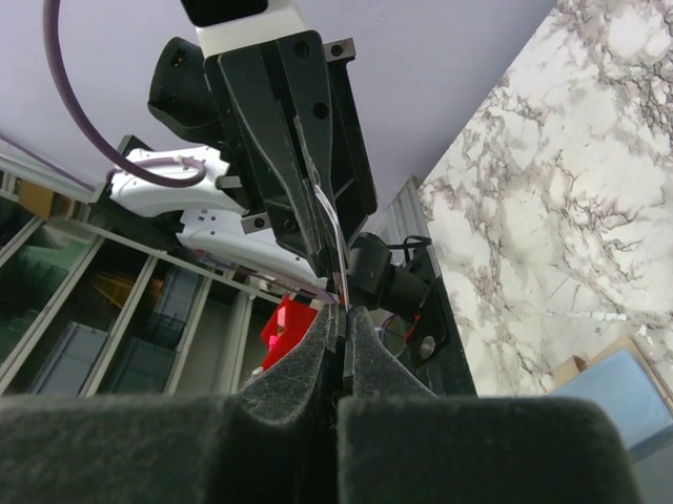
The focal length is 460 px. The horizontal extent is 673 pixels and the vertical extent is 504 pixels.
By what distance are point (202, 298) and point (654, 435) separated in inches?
106.68

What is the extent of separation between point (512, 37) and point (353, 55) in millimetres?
570

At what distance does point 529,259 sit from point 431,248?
0.213 meters

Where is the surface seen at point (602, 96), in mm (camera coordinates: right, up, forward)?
(282, 166, 465)

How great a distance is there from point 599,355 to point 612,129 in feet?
0.756

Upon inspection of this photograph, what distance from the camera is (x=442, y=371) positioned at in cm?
53.7

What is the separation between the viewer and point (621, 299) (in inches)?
13.94

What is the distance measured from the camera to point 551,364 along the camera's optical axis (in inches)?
15.46

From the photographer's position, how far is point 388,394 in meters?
0.077

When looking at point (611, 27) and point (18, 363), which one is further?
point (18, 363)

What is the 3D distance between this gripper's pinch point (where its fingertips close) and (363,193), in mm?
118

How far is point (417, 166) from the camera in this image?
2.730ft

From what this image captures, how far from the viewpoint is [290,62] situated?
0.223 m

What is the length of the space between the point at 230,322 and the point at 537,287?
2.578 m

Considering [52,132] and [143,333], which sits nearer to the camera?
[52,132]

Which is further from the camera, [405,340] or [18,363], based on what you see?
[18,363]

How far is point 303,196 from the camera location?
7.86 inches

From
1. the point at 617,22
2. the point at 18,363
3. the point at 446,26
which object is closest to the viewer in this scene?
the point at 617,22

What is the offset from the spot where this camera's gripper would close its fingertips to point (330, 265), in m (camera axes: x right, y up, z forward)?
(-0.006, 0.014, 0.039)

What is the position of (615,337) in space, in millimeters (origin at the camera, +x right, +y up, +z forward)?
(222, -68, 347)

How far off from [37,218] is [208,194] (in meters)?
2.811

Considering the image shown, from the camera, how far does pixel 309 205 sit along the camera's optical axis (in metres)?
0.198

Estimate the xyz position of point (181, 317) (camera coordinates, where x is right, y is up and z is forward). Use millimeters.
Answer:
(-898, -383, 2708)

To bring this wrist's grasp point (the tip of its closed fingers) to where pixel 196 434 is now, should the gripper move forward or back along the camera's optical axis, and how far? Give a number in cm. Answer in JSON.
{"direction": "back", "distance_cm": 11.6}

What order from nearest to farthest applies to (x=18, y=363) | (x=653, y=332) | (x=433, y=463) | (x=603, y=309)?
1. (x=433, y=463)
2. (x=653, y=332)
3. (x=603, y=309)
4. (x=18, y=363)

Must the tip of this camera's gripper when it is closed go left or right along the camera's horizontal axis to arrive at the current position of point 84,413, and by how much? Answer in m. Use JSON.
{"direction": "left", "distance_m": 0.023}

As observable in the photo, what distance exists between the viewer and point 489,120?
26.26 inches
